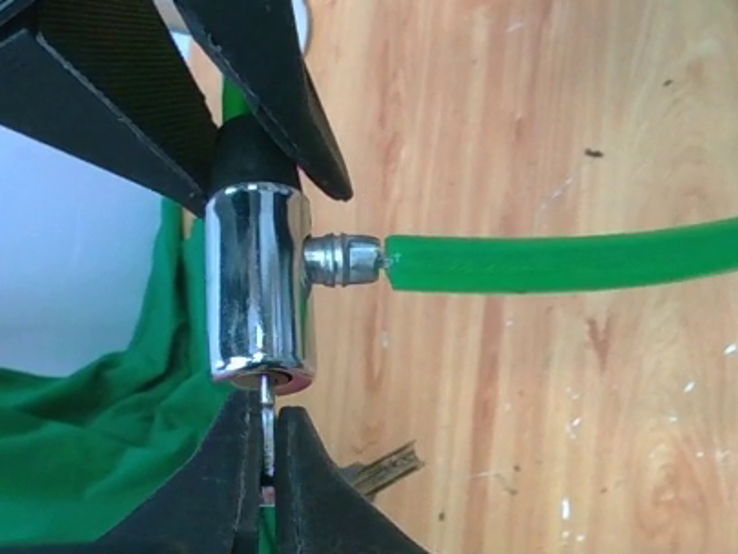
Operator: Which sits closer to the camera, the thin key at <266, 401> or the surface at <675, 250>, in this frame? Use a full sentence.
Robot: When the thin key at <266, 401> and the surface at <675, 250> are compared by distance to the camera, the closer is the thin key at <266, 401>.
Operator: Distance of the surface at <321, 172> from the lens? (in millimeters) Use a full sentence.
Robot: The surface at <321, 172> lies at roughly 172mm from the camera.
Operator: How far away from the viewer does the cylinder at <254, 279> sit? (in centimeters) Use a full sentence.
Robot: The range from the camera to the cylinder at <254, 279> is 15.0cm.
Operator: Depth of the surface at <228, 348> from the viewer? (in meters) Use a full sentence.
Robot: The camera sees the surface at <228, 348> at a depth of 0.145m.
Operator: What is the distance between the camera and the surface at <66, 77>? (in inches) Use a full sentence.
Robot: The range from the camera to the surface at <66, 77> is 5.4in.
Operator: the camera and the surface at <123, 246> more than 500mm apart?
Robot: yes
